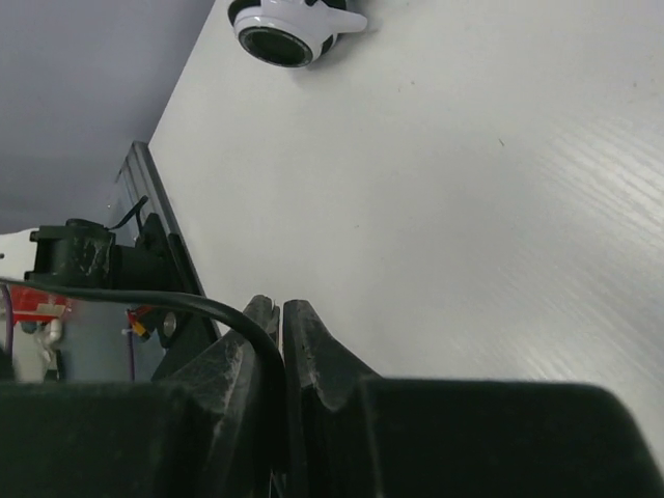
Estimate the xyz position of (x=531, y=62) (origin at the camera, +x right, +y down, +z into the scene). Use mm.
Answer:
(112, -106, 263)

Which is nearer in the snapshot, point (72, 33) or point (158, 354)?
point (158, 354)

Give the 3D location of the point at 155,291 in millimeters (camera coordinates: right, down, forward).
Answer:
(-220, 52, 537)

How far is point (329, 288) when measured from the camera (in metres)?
0.351

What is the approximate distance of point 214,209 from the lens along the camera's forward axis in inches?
19.80

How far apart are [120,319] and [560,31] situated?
63.6 centimetres

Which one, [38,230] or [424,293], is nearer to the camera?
[424,293]

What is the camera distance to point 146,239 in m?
0.595

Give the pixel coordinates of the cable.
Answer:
(113, 295)

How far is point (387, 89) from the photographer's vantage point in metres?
0.340

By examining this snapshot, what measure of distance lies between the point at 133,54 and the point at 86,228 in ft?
1.057

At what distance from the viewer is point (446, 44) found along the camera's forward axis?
0.307 metres

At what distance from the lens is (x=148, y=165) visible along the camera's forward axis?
0.669 m

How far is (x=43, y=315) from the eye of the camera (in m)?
0.839

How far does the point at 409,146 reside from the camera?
1.038 ft

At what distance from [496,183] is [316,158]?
0.542 ft

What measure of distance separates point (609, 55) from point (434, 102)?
100 millimetres

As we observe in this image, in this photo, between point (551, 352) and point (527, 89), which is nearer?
point (551, 352)
